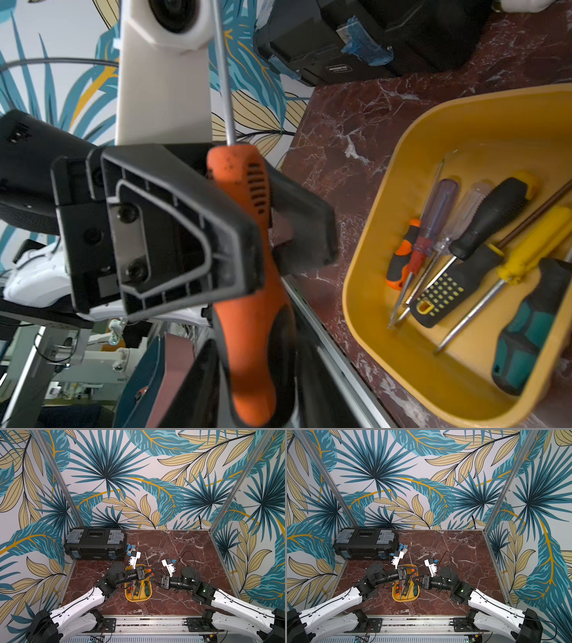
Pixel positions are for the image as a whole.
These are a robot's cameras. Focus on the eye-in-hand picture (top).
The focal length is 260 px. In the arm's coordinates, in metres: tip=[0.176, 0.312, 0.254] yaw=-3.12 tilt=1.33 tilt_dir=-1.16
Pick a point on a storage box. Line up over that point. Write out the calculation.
Storage box: pixel (357, 298)
Where the gripper would land: (516, 390)
Error right in the picture ≈ -0.100 m
Error up in the picture ≈ 0.087 m
Picture right, in the arm's axes = (cos(yaw), sin(yaw)) = (cos(-3.12), sin(-3.12)) = (-1.000, -0.022)
Picture up, in the arm's axes = (-sin(yaw), cos(yaw)) = (0.022, -1.000)
Move = error right · picture right + error up · picture up = -0.100 · (-1.000, -0.022) + 0.087 · (0.022, -1.000) = (0.102, -0.085) m
Target = tip + move = (0.176, 0.312) + (0.102, -0.085) = (0.278, 0.227) m
Length of the move = √(0.102² + (-0.085)²) = 0.133 m
Lined up already (within 0.02 m)? 0.133 ≥ 0.02, so no
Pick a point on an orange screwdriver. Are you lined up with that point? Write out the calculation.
Orange screwdriver: pixel (255, 338)
Where the gripper would land: (516, 390)
Error right in the picture ≈ 0.024 m (measured parallel to the ground, though from here the point appears left of the landing spot)
Error up in the picture ≈ -0.002 m
Picture right, in the arm's axes = (cos(yaw), sin(yaw)) = (cos(-3.12), sin(-3.12)) = (-1.000, -0.022)
Picture up, in the arm's axes = (-sin(yaw), cos(yaw)) = (0.022, -1.000)
Move = error right · picture right + error up · picture up = 0.024 · (-1.000, -0.022) + (-0.002) · (0.022, -1.000) = (-0.024, 0.001) m
Target = tip + move = (0.176, 0.312) + (-0.024, 0.001) = (0.152, 0.313) m
Length of the move = √((-0.024)² + 0.001²) = 0.024 m
Lined up (within 0.02 m)? 0.024 ≥ 0.02, so no
